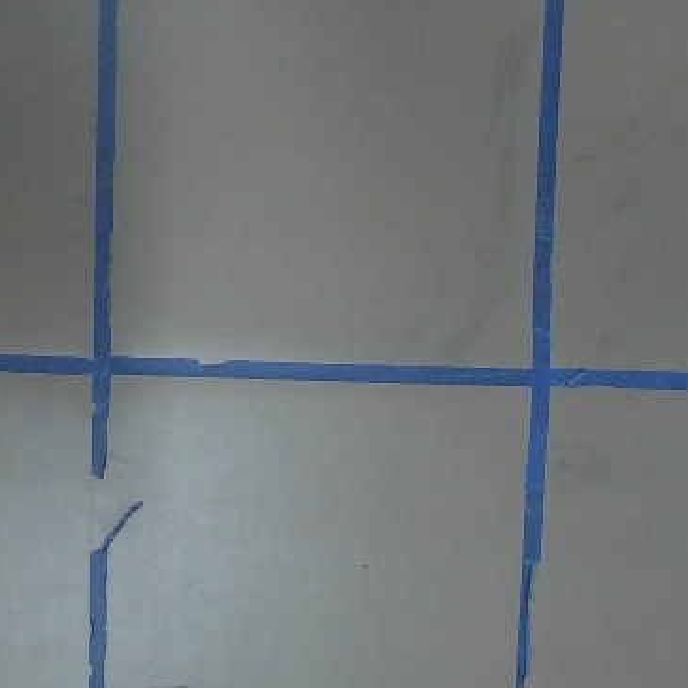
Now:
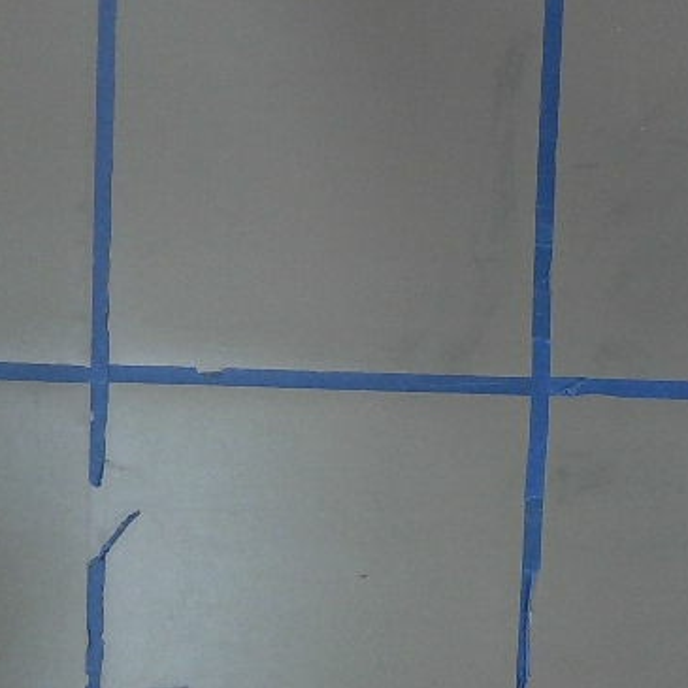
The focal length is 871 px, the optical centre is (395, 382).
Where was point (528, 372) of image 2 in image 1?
[529, 363]
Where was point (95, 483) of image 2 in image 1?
[97, 475]
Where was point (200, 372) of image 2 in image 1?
[202, 364]
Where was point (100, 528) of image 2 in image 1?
[103, 520]
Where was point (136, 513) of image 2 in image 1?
[139, 505]
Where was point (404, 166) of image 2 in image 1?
[405, 159]
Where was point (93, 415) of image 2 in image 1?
[95, 407]
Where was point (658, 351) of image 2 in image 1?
[659, 343]
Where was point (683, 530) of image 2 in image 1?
[683, 521]
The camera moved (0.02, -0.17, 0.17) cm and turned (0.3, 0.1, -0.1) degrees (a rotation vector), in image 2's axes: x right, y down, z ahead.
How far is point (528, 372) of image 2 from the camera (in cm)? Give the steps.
Same point in image 1: (529, 363)
Lens distortion: small
Corrected for the turn = (529, 363) rotated by (-0.3, -0.1, 0.1) degrees = (527, 368)
Shift in y = 368 - 372 = -4 px, too small to triangulate
Depth ≈ 48.2 cm
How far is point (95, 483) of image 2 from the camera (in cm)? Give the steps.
Same point in image 1: (97, 475)
Lens distortion: small
Corrected for the turn = (97, 475) rotated by (-0.3, -0.1, 0.1) degrees = (95, 479)
Shift in y = 479 - 483 = -4 px, too small to triangulate
Depth ≈ 49.5 cm
